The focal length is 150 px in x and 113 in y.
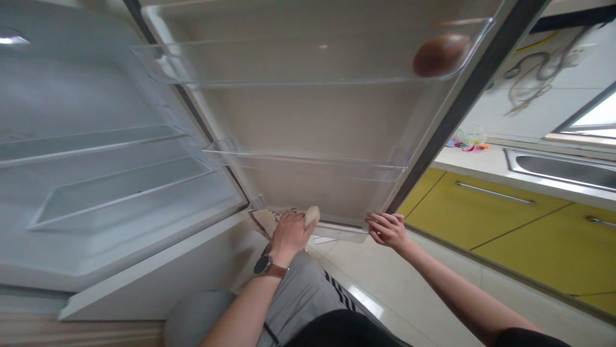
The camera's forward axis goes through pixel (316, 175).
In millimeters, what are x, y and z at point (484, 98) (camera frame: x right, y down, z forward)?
(912, -555, 810)

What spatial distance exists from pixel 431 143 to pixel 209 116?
0.426 meters

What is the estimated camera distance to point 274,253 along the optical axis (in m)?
0.333

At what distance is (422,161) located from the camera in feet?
0.946

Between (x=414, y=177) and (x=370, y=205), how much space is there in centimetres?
16.8

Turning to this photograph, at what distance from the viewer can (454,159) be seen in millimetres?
773

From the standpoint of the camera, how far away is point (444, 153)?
860 mm

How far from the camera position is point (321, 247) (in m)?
1.077

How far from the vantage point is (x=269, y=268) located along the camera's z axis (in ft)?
0.969

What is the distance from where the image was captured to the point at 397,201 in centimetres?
38.6

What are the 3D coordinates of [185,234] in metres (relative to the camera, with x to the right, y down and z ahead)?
(-0.465, 0.273, 0.523)

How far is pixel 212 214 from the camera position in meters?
0.583

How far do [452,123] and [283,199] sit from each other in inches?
18.90

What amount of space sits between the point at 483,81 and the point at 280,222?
1.607 ft

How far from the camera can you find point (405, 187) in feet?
1.130

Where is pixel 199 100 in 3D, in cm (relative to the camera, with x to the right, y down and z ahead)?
(-21.6, -18.3, 27.3)

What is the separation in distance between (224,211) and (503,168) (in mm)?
1265
